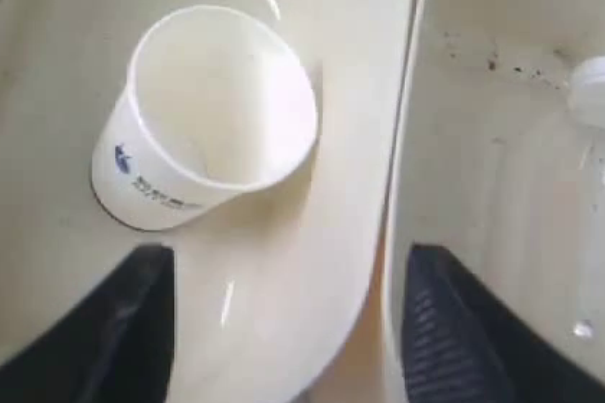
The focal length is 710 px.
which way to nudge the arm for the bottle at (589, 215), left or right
right
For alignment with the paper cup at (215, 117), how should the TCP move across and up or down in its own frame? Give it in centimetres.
left: 3.1 centimetres / down: 3.3 centimetres
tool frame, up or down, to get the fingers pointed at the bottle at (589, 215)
down
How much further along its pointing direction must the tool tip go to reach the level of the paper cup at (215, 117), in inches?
6.5 inches
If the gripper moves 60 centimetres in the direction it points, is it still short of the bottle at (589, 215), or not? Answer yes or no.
no
